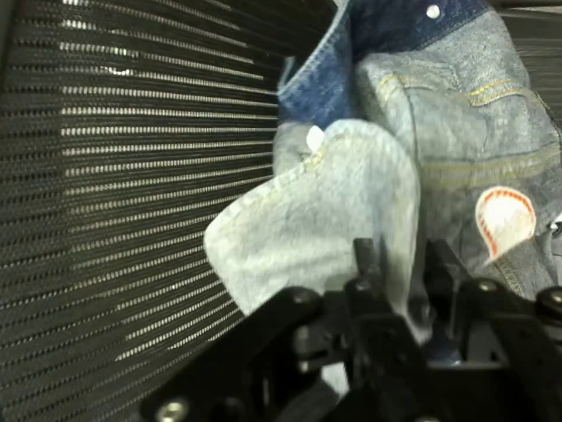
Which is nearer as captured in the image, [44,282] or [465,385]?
[465,385]

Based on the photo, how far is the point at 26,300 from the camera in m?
0.221

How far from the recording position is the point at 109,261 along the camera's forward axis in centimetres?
25.6

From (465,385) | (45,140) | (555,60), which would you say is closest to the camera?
(465,385)

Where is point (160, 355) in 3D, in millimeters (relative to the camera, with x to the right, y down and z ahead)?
(-80, 97, 295)

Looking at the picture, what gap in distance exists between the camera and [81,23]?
21.4cm

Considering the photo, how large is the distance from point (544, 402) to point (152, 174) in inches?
9.53

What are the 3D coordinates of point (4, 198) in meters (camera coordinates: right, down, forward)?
(-0.124, -0.005, 0.206)

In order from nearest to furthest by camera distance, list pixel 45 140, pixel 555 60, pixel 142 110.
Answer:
pixel 45 140, pixel 142 110, pixel 555 60

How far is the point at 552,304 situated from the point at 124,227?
8.83 inches

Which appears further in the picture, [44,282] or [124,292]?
[124,292]

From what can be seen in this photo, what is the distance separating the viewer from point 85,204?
0.239m

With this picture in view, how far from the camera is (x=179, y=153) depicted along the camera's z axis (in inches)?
11.28

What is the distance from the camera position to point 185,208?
0.980ft

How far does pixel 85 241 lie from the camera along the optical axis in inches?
9.58

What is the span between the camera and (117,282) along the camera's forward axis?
26.2cm

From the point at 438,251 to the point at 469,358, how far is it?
4.3 centimetres

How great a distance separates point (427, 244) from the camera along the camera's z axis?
0.162 m

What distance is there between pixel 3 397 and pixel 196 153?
6.67 inches

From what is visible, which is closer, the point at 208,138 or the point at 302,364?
the point at 302,364

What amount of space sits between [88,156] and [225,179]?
0.365 feet

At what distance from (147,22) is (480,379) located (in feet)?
0.790

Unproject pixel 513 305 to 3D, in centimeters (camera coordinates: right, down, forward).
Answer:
(6.4, 2.6, 11.2)
